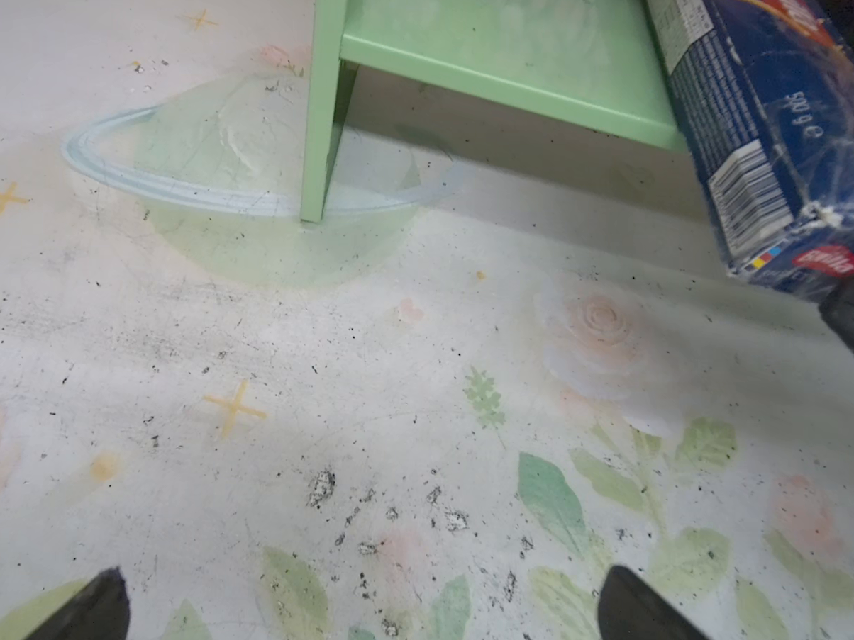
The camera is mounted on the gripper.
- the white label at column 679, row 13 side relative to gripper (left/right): Right.
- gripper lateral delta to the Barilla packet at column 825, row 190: 15cm to the right.
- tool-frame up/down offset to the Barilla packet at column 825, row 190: 6cm up.
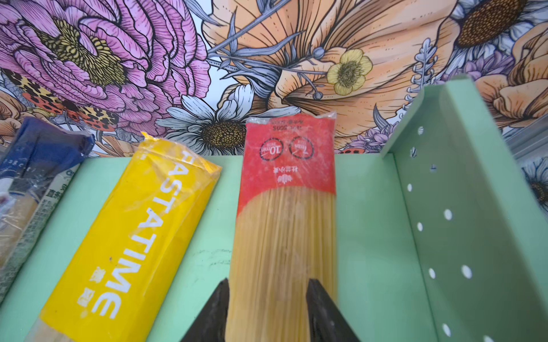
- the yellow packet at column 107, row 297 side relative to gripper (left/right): Left.
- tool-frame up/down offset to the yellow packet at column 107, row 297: 4cm down.
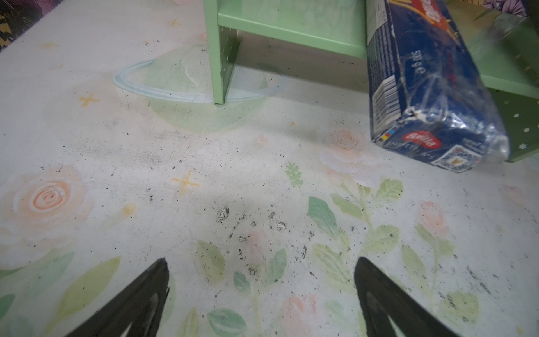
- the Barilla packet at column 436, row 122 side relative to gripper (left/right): Right.
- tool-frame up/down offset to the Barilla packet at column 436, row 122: 6cm up.
